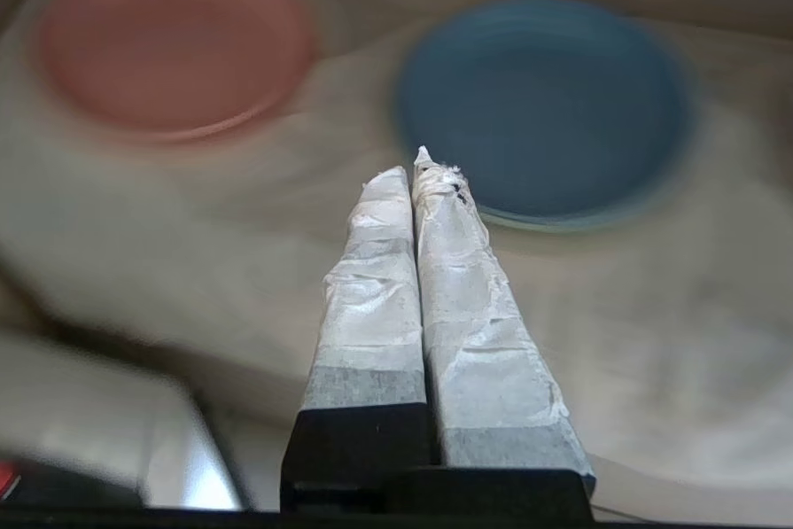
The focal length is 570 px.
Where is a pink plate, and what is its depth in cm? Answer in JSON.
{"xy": [174, 37], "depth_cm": 41.8}
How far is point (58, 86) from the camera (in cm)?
37.5
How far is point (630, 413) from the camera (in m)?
0.36
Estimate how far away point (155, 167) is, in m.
0.35
